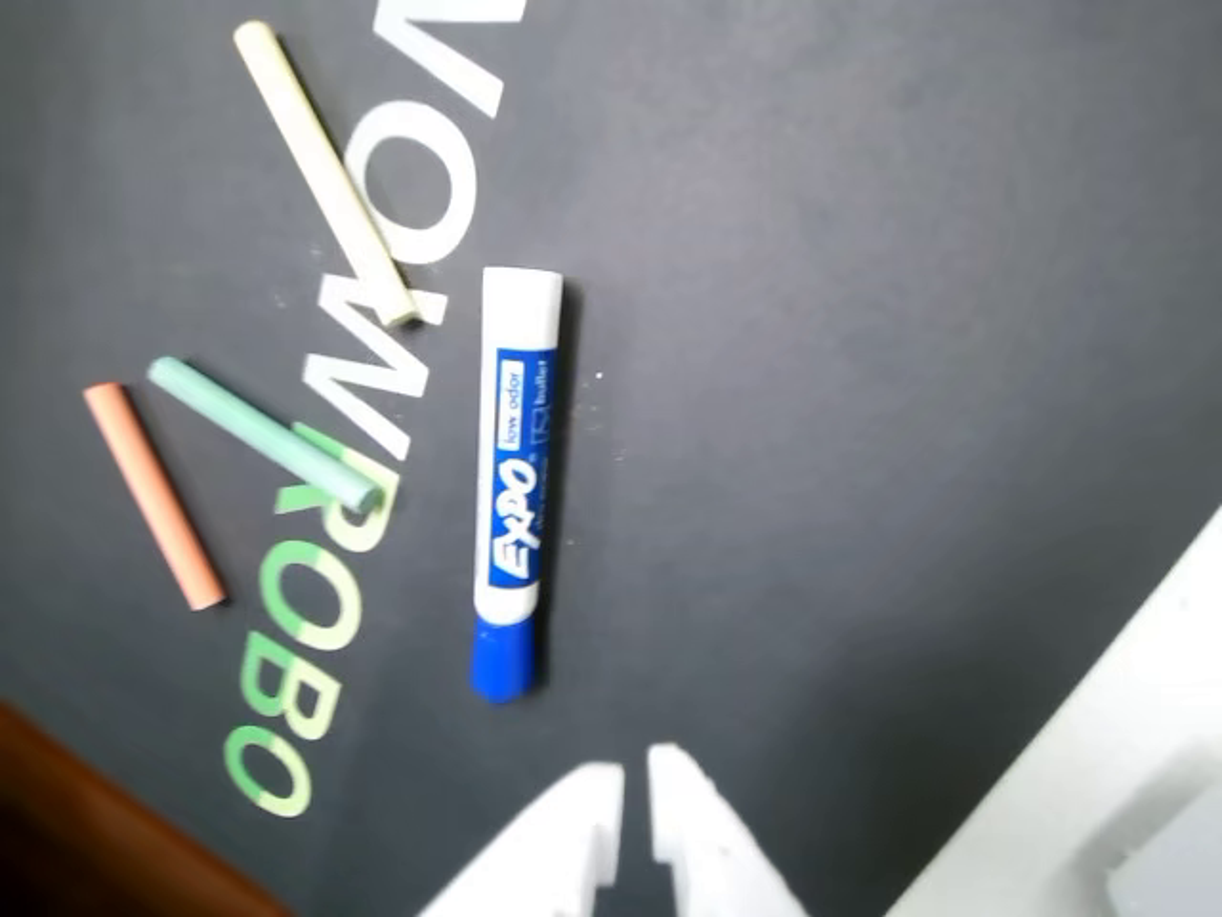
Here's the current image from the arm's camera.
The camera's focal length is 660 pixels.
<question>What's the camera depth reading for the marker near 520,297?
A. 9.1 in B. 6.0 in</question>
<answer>B</answer>
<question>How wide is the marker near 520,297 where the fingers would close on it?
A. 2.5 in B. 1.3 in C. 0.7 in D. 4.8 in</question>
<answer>C</answer>
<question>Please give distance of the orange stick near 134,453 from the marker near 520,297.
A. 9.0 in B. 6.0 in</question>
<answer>B</answer>
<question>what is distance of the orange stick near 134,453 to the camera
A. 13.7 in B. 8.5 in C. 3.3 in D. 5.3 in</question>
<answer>B</answer>
